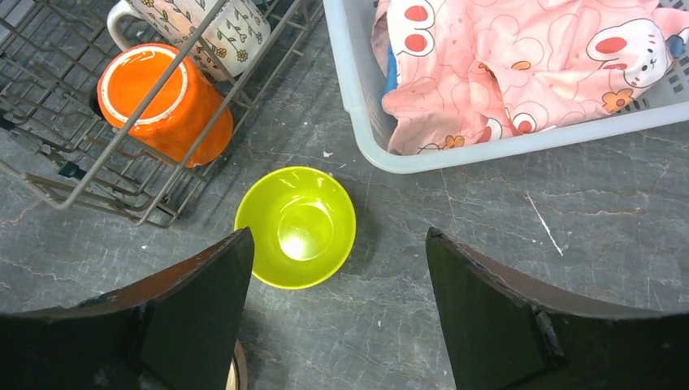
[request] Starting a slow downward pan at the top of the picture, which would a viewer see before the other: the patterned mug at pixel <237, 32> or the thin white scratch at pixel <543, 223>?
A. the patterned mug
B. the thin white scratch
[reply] A.
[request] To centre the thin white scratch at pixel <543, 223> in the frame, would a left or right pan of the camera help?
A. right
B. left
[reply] A.
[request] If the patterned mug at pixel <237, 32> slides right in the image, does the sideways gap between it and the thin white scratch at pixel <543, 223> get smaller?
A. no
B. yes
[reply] B.
